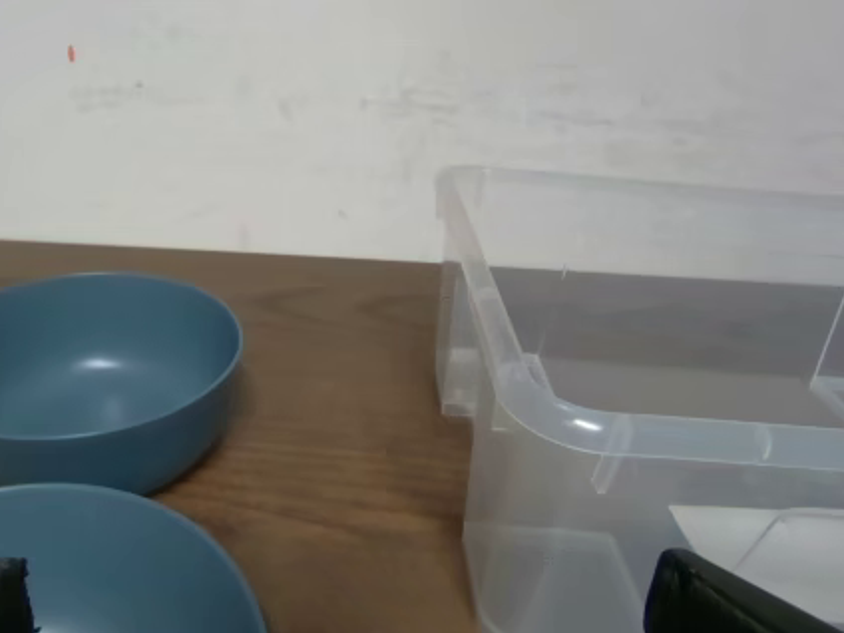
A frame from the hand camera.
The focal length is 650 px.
> Relative to where the hand is now, is the blue bowl located at (68,377) left or right?
left
> how far till the fingertips are even with the blue bowl located at (68,377)
Measure in mm.
284 mm
